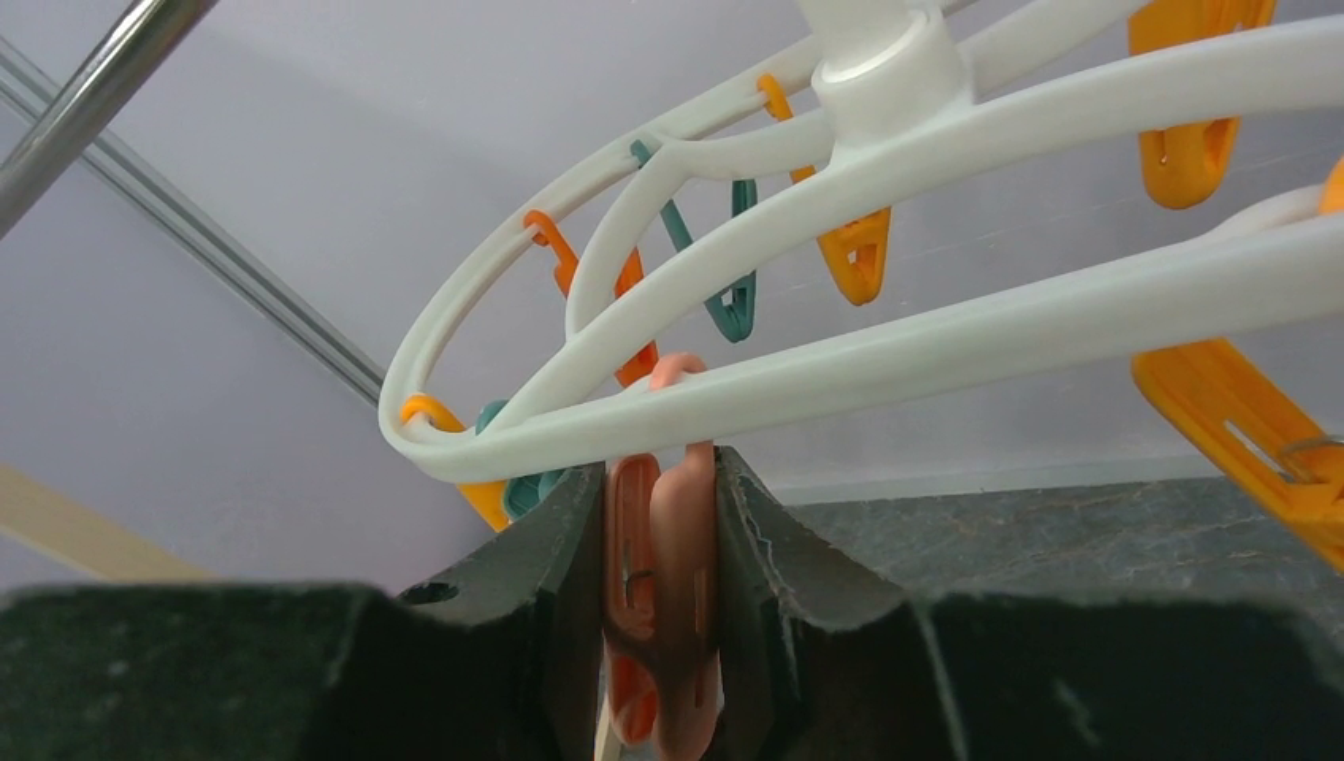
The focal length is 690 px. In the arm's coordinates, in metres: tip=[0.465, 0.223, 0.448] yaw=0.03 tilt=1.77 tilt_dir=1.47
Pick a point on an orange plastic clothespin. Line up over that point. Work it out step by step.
Orange plastic clothespin: pixel (660, 555)
Going straight down, the gripper lands at: (661, 459)
Gap right in the image: about 0.004 m
Gap up in the image: about -0.033 m
Image right, in the arm's axes = (cos(yaw), sin(yaw)) = (cos(0.03), sin(0.03)) = (1.000, 0.030)
Image up, in the arm's axes = (-sin(yaw), cos(yaw)) = (-0.030, 1.000)
Move = gap right * image right + gap up * image up = 0.004 * (1.000, 0.030) + (-0.033) * (-0.030, 1.000) = (0.005, -0.033) m
Target = tip + move = (0.465, 0.223) + (0.005, -0.033) = (0.470, 0.190) m
Distance to move = sqrt(0.005^2 + (-0.033)^2) = 0.033 m
Lined up to begin with (within 0.02 m)? 0.033 >= 0.02, so no
